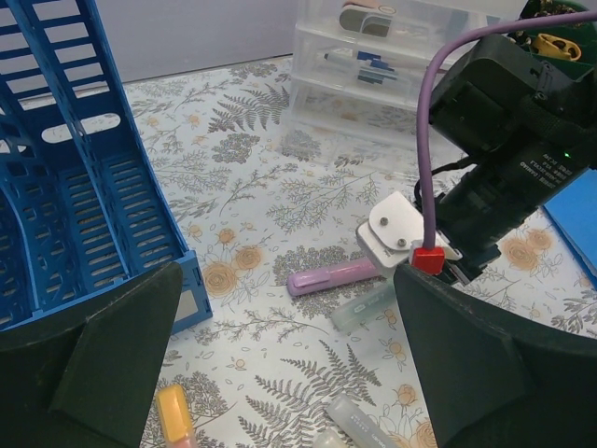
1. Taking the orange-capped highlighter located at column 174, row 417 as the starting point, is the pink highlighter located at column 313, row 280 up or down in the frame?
up
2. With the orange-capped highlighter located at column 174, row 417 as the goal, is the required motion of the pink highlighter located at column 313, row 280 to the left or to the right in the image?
left
